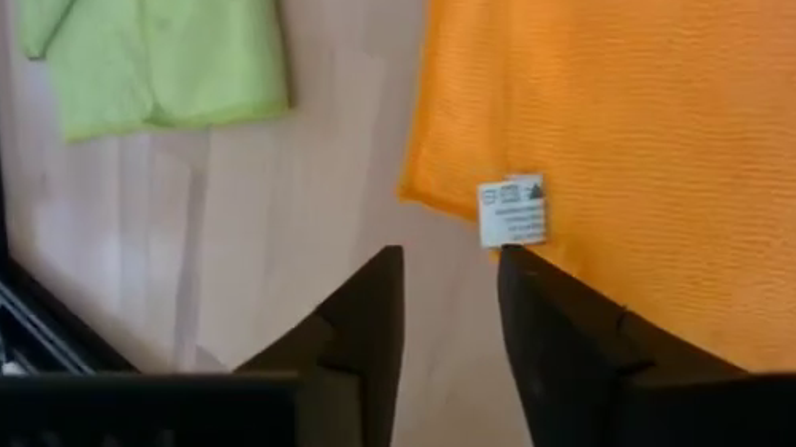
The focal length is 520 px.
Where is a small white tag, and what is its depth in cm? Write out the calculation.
Position in the image: (511, 199)
Opposite edges: (480, 213), (544, 209)
Apparent span = √((544 - 480)² + (213 - 209)²) = 64 px
Physical span ≈ 2.1 cm
Depth = focal length × physical span / apparent span = 520 × 2.1 / 64 = 17.1 cm
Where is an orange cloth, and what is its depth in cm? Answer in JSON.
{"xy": [667, 45], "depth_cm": 13.7}
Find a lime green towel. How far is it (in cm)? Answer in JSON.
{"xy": [164, 53], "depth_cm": 24.1}
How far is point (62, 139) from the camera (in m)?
0.335
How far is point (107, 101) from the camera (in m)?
0.287
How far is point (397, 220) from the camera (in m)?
0.200
